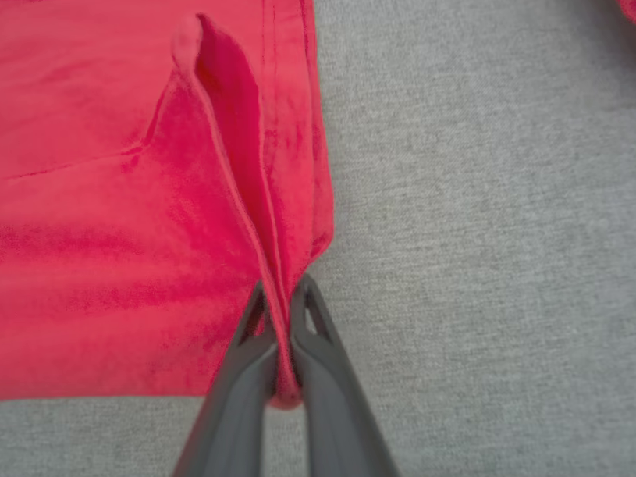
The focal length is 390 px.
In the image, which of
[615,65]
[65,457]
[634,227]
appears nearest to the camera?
[65,457]

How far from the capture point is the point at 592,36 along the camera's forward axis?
0.570ft

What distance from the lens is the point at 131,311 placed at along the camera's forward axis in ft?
0.428

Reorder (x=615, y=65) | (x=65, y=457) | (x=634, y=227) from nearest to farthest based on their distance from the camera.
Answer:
(x=65, y=457), (x=634, y=227), (x=615, y=65)

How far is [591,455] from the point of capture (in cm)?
12.9

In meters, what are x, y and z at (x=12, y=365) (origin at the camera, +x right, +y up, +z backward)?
(-0.110, -0.046, -0.123)

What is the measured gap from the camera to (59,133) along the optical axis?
15.7cm

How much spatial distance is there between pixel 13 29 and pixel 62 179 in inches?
4.31

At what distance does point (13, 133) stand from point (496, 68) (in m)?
0.211

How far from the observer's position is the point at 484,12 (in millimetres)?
180

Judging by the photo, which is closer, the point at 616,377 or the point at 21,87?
the point at 616,377

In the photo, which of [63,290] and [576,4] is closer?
[63,290]

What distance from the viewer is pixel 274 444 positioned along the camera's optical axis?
12.8 cm

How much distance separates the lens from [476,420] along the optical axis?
13.1cm

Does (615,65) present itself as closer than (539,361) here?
No

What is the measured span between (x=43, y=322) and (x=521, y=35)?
0.734 feet

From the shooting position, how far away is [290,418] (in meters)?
0.130

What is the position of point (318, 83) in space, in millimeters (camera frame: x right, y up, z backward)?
(0, 65, -165)

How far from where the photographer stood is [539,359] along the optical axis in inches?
5.34

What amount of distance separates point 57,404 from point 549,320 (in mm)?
179

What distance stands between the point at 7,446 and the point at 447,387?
0.537ft

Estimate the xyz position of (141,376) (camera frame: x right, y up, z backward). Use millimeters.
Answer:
(-60, -47, -124)

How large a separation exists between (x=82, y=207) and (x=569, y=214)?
17.9 cm
